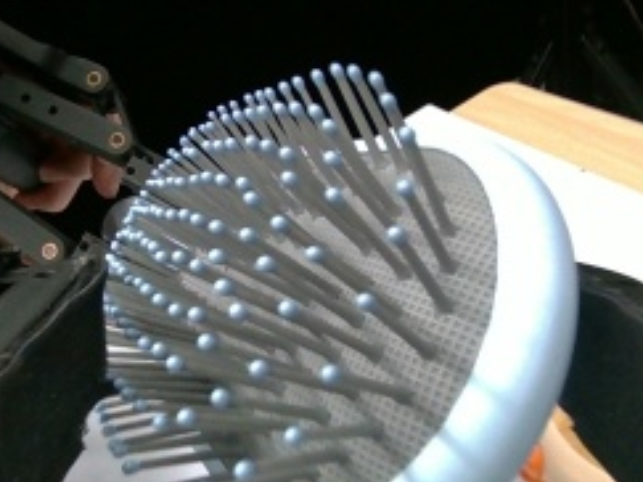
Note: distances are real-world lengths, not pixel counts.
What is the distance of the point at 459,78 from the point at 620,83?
35.7cm

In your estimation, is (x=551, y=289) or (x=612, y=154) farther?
(x=612, y=154)

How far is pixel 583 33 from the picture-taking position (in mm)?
1398

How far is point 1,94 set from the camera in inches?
7.00

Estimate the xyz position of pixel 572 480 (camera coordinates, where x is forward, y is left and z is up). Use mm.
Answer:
(228, -95, -92)

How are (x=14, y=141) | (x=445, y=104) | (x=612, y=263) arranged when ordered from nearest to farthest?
(x=14, y=141), (x=612, y=263), (x=445, y=104)

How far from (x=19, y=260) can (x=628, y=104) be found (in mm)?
1508

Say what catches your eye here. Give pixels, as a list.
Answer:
- hairbrush (342,324)

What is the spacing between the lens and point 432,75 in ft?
4.689

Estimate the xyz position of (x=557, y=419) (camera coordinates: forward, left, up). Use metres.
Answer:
(0.242, -0.095, -0.072)

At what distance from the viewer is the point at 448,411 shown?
2.82 inches

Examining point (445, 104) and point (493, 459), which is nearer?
point (493, 459)

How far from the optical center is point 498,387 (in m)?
0.070

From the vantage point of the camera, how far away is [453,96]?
58.72 inches

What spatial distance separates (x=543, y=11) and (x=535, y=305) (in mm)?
1521

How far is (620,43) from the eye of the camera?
140.0cm

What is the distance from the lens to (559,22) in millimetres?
1379

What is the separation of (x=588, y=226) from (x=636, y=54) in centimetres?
115.3
